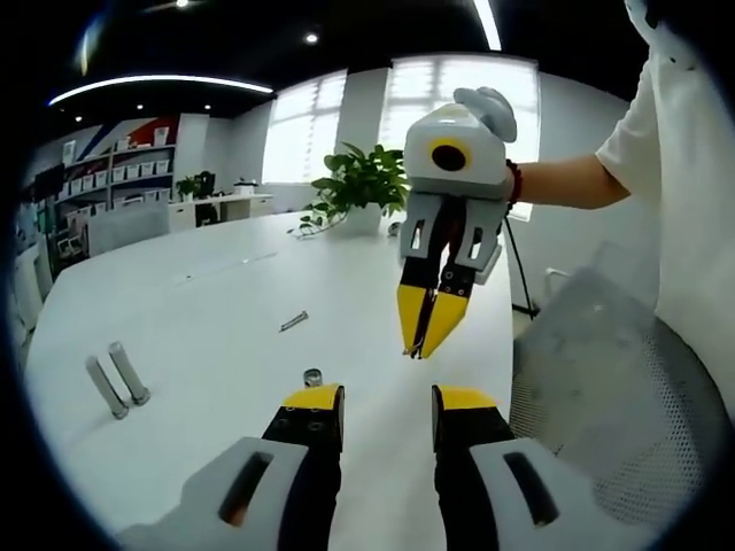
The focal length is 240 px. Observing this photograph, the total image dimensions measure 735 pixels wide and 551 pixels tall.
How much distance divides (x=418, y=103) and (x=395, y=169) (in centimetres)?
206.1

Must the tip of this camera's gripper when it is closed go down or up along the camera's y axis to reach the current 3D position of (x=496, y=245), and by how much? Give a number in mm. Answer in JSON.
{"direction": "up", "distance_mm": 83}

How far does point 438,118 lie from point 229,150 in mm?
5860

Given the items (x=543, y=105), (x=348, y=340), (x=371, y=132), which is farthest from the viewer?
(x=371, y=132)

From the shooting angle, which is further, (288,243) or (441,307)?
(288,243)

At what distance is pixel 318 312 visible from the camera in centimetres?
35.6

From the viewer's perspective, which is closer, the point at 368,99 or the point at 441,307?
the point at 441,307

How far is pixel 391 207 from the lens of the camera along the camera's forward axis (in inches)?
38.99

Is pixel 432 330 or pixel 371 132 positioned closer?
pixel 432 330

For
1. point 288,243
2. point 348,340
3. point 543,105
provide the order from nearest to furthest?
1. point 348,340
2. point 288,243
3. point 543,105

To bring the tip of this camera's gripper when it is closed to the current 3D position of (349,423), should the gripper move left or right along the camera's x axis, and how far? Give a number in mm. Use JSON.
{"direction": "left", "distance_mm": 34}

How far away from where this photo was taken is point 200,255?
1.696 feet

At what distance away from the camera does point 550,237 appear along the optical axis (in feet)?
6.253

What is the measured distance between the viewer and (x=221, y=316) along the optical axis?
0.974ft

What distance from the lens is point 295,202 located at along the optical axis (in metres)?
3.350

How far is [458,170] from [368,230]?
2.602 ft

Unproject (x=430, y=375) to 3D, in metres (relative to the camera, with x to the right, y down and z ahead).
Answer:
(0.051, 0.108, 0.256)

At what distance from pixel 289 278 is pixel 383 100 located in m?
2.819

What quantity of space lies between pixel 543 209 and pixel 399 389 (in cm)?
235.7

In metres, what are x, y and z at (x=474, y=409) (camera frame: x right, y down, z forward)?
(0.036, 0.051, 0.081)

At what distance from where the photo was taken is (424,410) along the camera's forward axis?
208mm

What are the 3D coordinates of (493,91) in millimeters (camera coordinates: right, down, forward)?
(77, -134, 120)

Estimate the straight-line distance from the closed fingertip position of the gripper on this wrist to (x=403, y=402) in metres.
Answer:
0.119

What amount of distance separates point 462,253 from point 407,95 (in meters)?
2.927

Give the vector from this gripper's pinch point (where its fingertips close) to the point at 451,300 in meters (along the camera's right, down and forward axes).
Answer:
(0.040, -0.045, 0.038)

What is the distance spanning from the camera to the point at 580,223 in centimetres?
171.1

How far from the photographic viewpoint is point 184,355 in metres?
0.206
